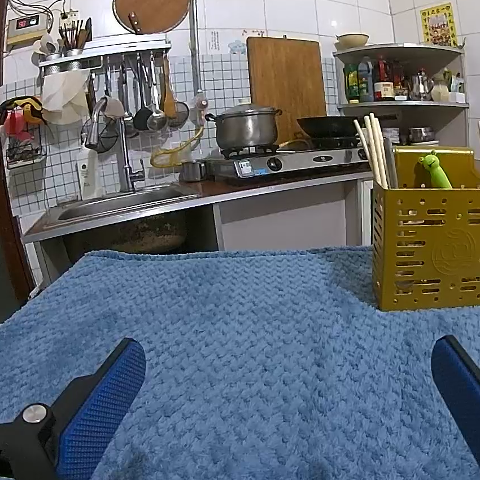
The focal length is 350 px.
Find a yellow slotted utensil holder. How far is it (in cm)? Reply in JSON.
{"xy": [443, 248], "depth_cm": 32.5}
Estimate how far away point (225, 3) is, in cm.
141.7
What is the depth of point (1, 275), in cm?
116.6
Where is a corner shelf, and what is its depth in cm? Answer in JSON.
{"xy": [405, 104], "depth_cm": 165.0}
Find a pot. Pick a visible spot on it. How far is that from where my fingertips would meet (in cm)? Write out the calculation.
Where the fingertips would meet: pixel (285, 334), depth: about 13.1 cm
Pot: pixel (247, 129), depth: about 125.6 cm
Ahead = object depth - fingertip depth = 125.6 - 13.1 = 112.5 cm
Right of the fingertips: about -14.3 cm
Down from the fingertips: about -46.3 cm
Total distance = sqrt(ahead^2 + right^2 + down^2) = sqrt(112.5^2 + (-14.3)^2 + (-46.3)^2) = 122.5 cm
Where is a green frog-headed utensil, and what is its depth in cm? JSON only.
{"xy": [436, 169], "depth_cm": 35.6}
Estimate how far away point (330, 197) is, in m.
1.357
